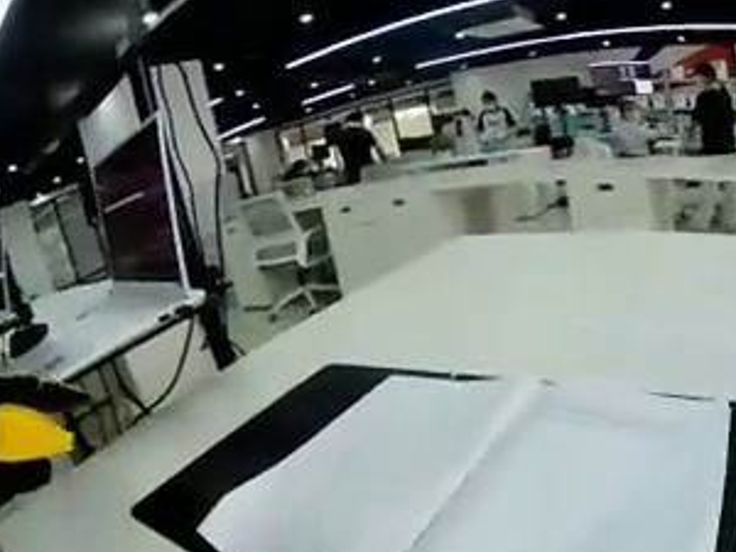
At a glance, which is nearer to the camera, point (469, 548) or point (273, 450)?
point (469, 548)

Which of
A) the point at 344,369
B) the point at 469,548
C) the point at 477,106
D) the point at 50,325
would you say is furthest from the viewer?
the point at 477,106

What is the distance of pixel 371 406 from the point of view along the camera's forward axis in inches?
20.45

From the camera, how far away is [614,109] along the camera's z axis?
460.1 centimetres

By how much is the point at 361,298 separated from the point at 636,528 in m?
0.72

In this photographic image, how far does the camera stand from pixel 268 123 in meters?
5.79

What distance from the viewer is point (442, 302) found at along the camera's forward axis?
81.4cm

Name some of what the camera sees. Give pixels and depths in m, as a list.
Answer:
- folder (229, 484): 0.436 m

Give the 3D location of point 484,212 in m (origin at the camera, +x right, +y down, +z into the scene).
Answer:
(0.763, -0.444, 3.398)

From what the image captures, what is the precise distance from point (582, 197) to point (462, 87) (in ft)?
12.76

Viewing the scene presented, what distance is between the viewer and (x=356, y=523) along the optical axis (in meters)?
0.33

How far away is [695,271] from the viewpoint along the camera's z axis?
2.397 ft

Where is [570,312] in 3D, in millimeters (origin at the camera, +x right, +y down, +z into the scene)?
(269, 41, 657)

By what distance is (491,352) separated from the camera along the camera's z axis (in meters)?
0.59

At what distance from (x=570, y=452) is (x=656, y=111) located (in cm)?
493.1

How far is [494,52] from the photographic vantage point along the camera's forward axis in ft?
19.37

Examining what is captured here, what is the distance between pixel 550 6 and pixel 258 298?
16.551 ft

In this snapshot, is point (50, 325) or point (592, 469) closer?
point (592, 469)
